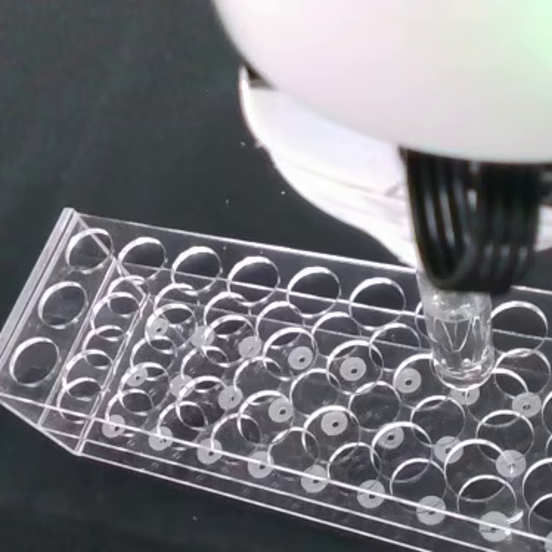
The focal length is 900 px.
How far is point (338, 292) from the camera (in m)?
0.348
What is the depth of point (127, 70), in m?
0.463
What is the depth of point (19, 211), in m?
0.438
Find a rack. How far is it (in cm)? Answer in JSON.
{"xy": [375, 424], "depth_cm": 33.2}
